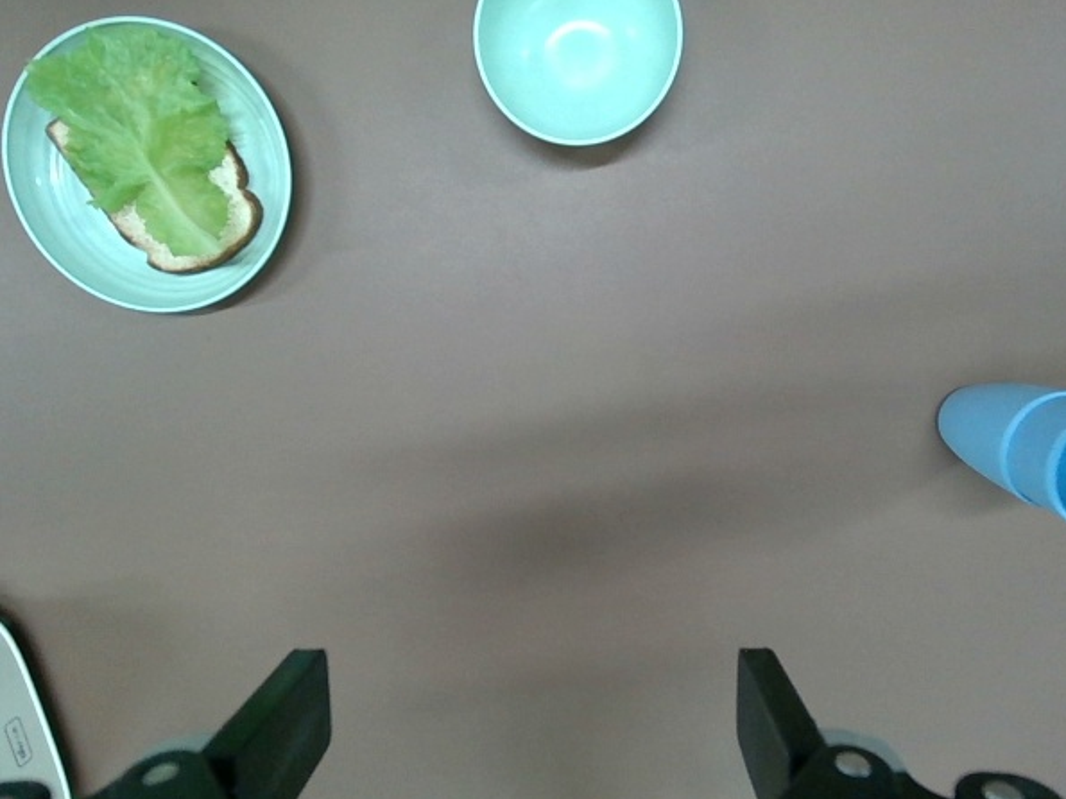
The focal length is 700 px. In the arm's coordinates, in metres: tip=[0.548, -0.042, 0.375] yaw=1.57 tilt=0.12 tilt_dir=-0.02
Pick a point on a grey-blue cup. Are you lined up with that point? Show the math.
Grey-blue cup: at (1061, 448)
Where the gripper would land: (566, 383)
Offset right in the picture ≈ 0.288 m
Offset up in the picture ≈ -0.017 m
Picture right, in the arm's axes = (cos(yaw), sin(yaw)) = (cos(1.57), sin(1.57)) = (0.001, 1.000)
Picture up, in the arm's axes = (-sin(yaw), cos(yaw)) = (-1.000, 0.001)
Move = offset right · picture right + offset up · picture up = 0.288 · (0.001, 1.000) + (-0.017) · (-1.000, 0.001) = (0.017, 0.288) m
Goal = tip + move = (0.548, -0.042) + (0.017, 0.288) = (0.565, 0.246) m
Distance to move = √(0.017² + 0.288²) = 0.289 m
Lined up (within 0.02 m)? 0.289 ≥ 0.02, so no
